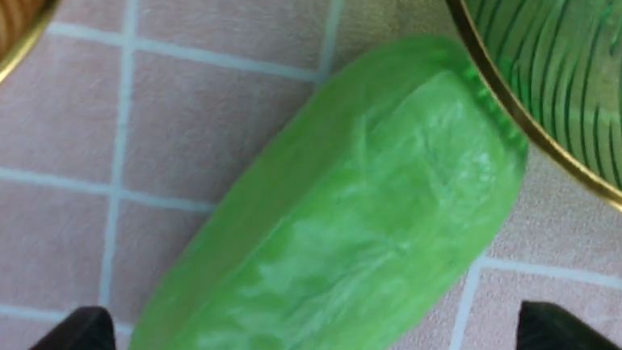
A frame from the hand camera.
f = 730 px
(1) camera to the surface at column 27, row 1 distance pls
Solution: I'd estimate 16.5 cm.
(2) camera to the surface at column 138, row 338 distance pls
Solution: I'd estimate 18.1 cm.
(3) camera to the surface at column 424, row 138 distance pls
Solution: I'd estimate 14.9 cm.
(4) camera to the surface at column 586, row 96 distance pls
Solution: I'd estimate 16.5 cm.
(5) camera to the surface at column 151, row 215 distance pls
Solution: I'd estimate 19.7 cm.
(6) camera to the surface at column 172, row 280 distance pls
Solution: I'd estimate 17.5 cm.
